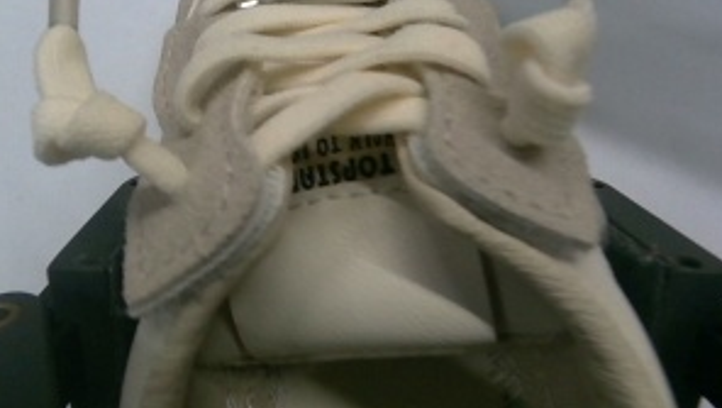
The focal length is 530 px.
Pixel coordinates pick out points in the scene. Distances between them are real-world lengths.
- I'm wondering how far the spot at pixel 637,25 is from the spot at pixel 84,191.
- 15.0 cm
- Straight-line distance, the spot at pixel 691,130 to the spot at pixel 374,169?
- 10.2 cm
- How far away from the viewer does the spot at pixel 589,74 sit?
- 13.8 cm
